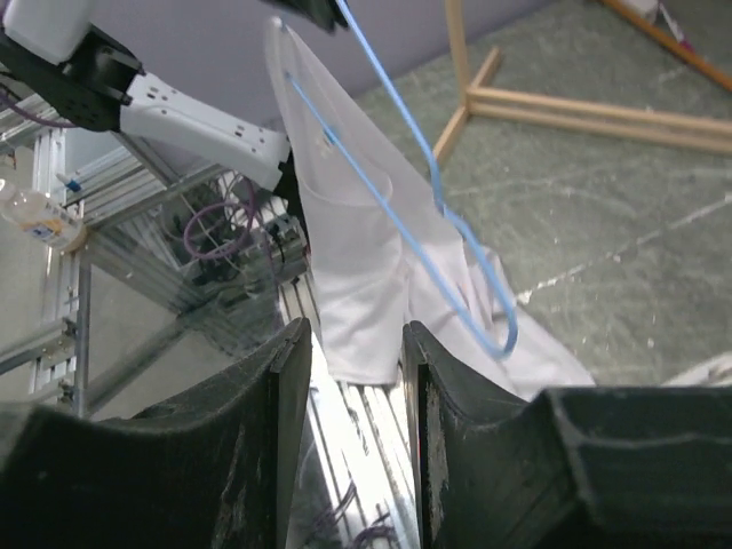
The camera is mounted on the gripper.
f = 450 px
camera to pixel (670,203) distance pls
In inches, please.
22.5
closest to cam between the t-shirt at (356,287) and pixel (77,283)?
t-shirt at (356,287)
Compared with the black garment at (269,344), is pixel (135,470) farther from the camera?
No black garment in view
